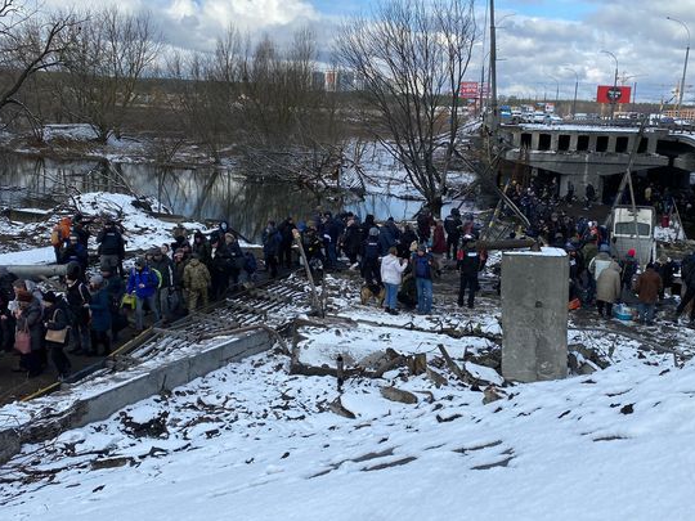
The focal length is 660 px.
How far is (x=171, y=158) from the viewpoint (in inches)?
2153

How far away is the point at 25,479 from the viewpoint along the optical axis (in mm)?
6855

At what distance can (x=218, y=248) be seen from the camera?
524 inches

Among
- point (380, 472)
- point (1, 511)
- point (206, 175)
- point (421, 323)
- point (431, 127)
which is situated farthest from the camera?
point (206, 175)

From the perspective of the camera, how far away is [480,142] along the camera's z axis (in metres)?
47.2

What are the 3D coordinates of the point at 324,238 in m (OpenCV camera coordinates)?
(-0.52, -0.51, 15.55)

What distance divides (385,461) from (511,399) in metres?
1.84

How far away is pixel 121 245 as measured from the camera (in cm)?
1383

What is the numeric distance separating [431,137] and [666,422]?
2644cm

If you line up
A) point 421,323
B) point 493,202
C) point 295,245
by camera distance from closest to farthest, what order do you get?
point 421,323 < point 295,245 < point 493,202

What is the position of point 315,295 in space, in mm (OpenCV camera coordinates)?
(-562, 625, 11935)

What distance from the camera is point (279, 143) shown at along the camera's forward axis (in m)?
46.8

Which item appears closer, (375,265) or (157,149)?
(375,265)

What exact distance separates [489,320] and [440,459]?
278 inches

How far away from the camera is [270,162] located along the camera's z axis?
45.7 metres

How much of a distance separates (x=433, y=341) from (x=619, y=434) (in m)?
5.87

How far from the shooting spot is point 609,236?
60.2 feet

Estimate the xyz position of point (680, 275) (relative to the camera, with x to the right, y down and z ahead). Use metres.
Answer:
(7.52, 0.35, 14.56)

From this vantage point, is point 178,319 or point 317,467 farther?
point 178,319

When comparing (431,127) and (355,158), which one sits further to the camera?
(355,158)

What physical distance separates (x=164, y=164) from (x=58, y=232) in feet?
132

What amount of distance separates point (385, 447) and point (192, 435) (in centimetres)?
287

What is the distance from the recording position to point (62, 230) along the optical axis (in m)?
15.1
